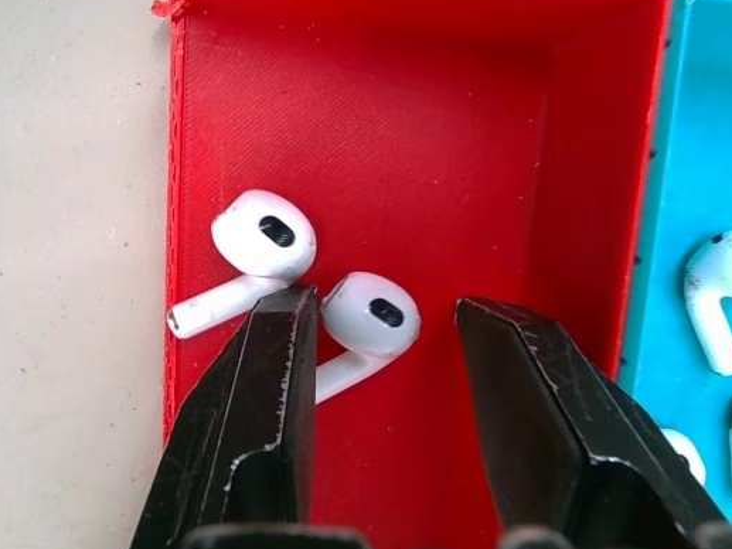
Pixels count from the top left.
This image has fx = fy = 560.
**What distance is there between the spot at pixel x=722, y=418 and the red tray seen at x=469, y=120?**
8.9 cm

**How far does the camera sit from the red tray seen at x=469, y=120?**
10.9 cm

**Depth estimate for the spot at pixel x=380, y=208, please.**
10.9 cm

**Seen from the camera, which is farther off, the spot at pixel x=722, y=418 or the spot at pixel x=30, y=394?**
the spot at pixel x=722, y=418

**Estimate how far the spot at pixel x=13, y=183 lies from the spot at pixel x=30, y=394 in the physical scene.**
4.1 cm

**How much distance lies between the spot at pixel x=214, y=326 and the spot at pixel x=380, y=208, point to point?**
3.9 cm

